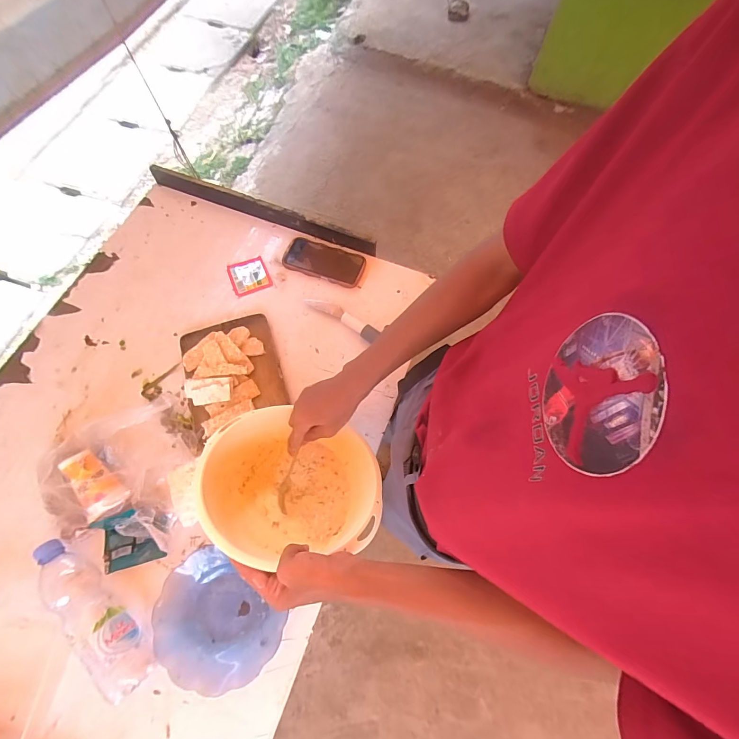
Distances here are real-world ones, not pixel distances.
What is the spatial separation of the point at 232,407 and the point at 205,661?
1.204 feet

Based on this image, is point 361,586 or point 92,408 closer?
point 361,586

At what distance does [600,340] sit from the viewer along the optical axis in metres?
0.20

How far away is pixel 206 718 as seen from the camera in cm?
49.4

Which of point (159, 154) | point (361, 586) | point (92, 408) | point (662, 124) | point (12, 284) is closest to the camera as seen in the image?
point (662, 124)

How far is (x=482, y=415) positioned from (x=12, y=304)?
2.43 m

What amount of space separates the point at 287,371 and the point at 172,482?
0.26 metres

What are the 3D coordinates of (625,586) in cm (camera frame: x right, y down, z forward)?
(12.4, 10.5, 17.3)

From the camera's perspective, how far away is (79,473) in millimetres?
531

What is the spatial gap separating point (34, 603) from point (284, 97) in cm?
262.3

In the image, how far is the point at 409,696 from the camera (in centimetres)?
111.8

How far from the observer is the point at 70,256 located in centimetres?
191.4

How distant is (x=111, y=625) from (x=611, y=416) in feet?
2.12

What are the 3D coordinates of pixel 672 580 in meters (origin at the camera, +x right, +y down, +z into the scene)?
(0.132, 0.091, 0.154)

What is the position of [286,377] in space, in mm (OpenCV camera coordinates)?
(-155, 15, 675)

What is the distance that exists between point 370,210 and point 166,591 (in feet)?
6.15

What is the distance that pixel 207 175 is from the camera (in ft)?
6.57

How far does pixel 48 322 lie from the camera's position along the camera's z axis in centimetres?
70.1

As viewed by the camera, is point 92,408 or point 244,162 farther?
point 244,162

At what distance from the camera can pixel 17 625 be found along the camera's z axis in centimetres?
52.0

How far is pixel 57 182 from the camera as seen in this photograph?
2.08 meters

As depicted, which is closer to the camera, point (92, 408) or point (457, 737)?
point (92, 408)

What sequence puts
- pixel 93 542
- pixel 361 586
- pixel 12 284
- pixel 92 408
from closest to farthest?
pixel 361 586
pixel 93 542
pixel 92 408
pixel 12 284
